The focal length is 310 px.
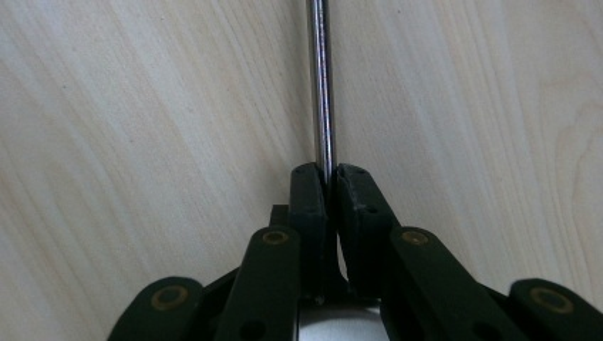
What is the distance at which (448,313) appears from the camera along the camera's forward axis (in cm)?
5.0

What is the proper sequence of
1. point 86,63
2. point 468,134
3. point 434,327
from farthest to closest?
1. point 468,134
2. point 86,63
3. point 434,327

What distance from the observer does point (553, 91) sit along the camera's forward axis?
0.122 meters

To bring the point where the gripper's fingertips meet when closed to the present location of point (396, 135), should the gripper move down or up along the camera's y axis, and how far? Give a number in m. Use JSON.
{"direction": "up", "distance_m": 0.020}

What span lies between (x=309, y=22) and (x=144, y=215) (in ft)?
0.293

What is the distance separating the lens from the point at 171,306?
0.180ft

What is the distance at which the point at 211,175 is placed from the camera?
0.112 meters

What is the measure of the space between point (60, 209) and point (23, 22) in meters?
0.061

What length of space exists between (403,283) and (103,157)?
0.336 ft

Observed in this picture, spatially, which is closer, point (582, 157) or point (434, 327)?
point (434, 327)

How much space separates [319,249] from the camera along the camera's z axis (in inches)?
2.95

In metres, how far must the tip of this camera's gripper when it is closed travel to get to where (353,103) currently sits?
0.033

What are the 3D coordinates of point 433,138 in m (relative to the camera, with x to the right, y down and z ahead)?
(0.051, -0.012, 0.120)

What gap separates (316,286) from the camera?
77 mm

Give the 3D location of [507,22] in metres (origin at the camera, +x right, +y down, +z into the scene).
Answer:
(0.077, -0.056, 0.115)

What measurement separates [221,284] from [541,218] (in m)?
0.137

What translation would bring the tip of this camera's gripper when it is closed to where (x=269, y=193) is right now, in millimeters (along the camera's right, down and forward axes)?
(-21, 2, 3)

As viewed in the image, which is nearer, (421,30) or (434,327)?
(434,327)

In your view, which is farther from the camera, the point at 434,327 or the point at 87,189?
the point at 87,189

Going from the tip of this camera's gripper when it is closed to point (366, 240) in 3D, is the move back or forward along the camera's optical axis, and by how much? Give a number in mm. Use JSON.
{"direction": "back", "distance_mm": 39}

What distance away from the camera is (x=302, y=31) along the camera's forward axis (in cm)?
10.7

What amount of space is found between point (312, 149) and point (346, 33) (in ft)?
0.141

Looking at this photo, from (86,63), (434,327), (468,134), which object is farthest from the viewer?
(468,134)

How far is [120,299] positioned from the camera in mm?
115

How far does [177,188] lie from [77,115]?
4.0 cm

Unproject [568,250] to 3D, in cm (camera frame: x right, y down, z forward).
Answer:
(11.9, 3.6, 13.6)

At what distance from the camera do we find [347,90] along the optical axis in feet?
0.370
